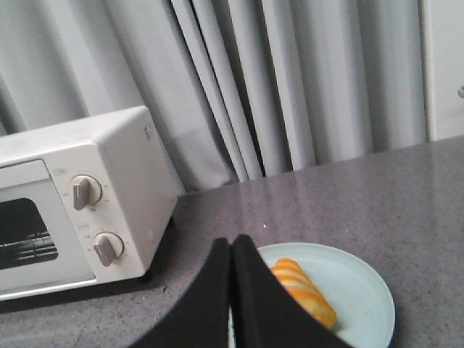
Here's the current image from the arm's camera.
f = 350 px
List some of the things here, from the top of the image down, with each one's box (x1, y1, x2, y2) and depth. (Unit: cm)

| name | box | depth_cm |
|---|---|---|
| gray curtain | [0, 0, 426, 193] | 67.1 |
| white toaster oven | [0, 107, 177, 300] | 39.0 |
| light green plate | [258, 243, 395, 348] | 34.8 |
| orange bread | [270, 258, 336, 328] | 35.6 |

